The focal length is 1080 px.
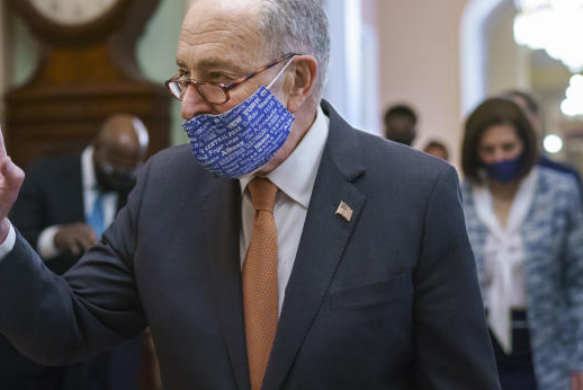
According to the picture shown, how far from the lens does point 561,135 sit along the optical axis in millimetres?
27963

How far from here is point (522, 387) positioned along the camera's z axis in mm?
3474

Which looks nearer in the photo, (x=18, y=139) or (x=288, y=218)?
(x=288, y=218)

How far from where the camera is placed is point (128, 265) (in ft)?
6.22

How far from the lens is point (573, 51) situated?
9914 millimetres

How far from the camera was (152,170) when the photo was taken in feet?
6.45

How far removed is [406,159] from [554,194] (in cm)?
188

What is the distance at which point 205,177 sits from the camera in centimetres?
190

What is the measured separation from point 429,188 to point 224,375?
0.45 meters

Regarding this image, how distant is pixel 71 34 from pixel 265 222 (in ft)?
11.3

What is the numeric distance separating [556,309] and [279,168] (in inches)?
76.0

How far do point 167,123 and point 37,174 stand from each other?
40.1 inches

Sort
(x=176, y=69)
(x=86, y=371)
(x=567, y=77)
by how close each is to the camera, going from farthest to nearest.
(x=567, y=77) > (x=176, y=69) > (x=86, y=371)

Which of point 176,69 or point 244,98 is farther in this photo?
point 176,69

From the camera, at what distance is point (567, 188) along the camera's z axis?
3.60 metres

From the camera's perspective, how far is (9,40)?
525 cm

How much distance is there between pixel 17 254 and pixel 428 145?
16.9 ft

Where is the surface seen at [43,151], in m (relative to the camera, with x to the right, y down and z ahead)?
(-1.18, -0.21, 5.09)

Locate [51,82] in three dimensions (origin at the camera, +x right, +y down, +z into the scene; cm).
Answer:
(-114, -53, 508)

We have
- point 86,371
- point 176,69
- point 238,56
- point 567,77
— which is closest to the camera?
point 238,56

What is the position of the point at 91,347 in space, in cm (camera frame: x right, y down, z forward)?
(-34, 26, 183)

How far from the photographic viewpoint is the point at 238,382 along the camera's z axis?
1706mm

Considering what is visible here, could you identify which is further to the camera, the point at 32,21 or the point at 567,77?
the point at 567,77
